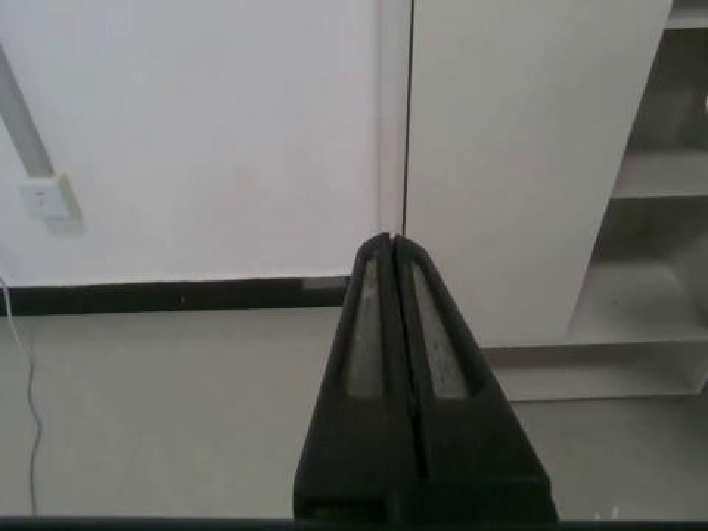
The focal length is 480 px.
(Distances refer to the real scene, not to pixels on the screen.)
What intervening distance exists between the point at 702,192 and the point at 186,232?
0.691 meters

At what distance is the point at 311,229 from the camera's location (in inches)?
29.74

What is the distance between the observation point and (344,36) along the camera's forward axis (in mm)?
611

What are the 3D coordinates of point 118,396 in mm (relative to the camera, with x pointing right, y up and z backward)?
(-344, -191, -698)

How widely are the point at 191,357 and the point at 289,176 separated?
31.9cm

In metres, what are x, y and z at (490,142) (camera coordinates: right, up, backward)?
(0.126, 0.114, -0.446)

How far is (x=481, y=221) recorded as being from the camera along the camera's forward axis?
49.6 centimetres

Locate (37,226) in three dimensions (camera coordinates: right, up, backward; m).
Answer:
(-0.486, 0.060, -0.735)

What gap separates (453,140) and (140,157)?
0.462 meters

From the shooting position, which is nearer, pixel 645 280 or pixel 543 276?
pixel 543 276

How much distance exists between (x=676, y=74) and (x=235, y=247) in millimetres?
668

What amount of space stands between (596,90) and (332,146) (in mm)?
358

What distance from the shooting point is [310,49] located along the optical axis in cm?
61.9

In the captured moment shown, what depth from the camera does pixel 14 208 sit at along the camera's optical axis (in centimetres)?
71.9

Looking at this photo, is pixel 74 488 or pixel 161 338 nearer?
pixel 74 488

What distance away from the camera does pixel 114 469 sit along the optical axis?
0.616m

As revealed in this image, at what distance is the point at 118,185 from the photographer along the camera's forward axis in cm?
70.4

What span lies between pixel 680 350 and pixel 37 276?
0.998 metres

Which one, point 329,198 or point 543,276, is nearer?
point 543,276

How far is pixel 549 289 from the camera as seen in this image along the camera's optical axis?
557mm

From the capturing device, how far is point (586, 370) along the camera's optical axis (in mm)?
704
